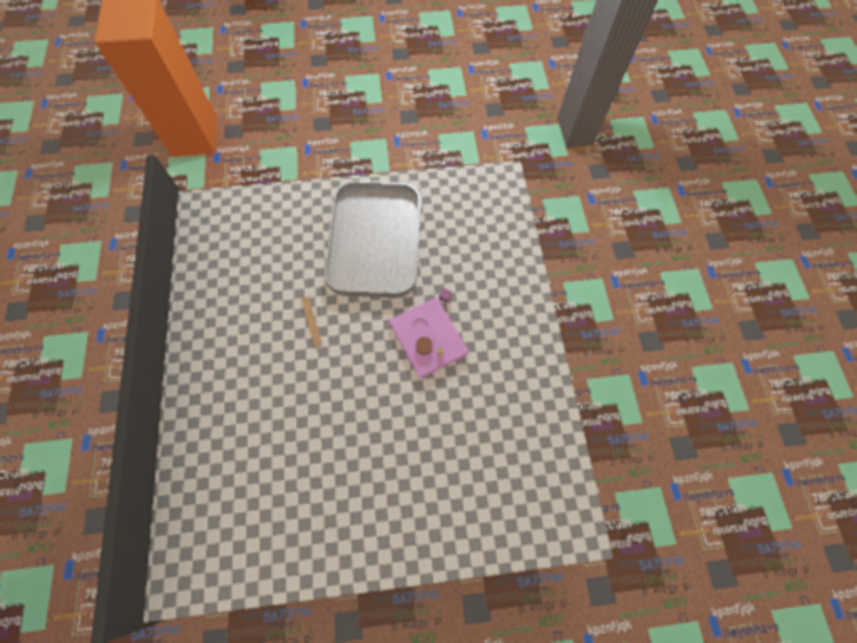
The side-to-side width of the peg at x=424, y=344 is 1.5 inches.
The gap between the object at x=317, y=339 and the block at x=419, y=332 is 6.1 inches.
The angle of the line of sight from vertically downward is 22°.
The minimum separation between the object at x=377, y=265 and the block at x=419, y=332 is 1.7 inches.
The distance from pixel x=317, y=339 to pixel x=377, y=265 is 8.9 inches.
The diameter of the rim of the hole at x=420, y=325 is 1.4 inches.
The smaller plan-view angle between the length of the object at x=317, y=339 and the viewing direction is 21°.
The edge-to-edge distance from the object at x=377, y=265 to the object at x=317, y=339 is 2.0 inches.
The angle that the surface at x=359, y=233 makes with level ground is 0°.
